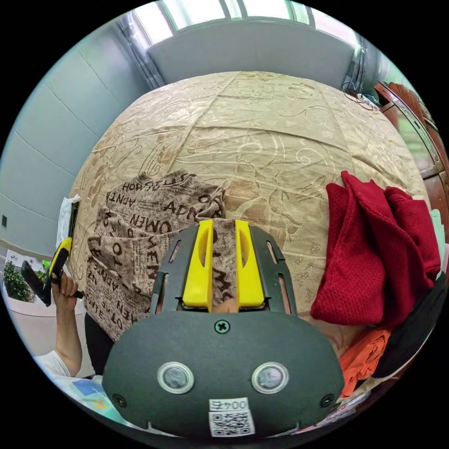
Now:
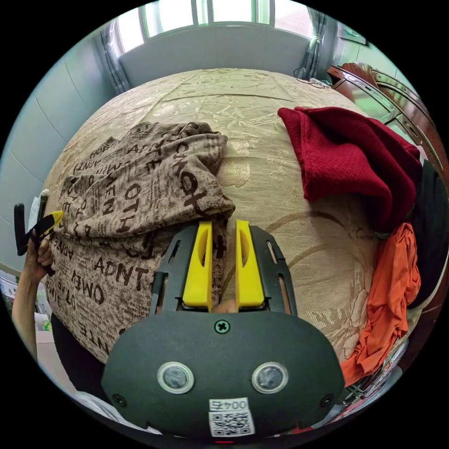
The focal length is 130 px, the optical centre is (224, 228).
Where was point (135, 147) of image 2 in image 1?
[171, 205]
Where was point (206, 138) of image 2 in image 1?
hidden
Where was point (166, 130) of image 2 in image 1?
[204, 192]
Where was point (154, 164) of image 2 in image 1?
hidden
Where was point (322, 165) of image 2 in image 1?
[330, 305]
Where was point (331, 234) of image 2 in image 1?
[323, 326]
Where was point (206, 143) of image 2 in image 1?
hidden
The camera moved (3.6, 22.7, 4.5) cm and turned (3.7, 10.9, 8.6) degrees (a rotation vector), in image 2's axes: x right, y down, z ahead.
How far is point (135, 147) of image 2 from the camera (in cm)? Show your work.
Same point in image 1: (171, 205)
Lens distortion: too large to triangulate
Estimated depth ≈ 29.3 cm
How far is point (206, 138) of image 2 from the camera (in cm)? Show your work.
Same point in image 1: hidden, so can't triangulate
Estimated depth ≈ 24.3 cm
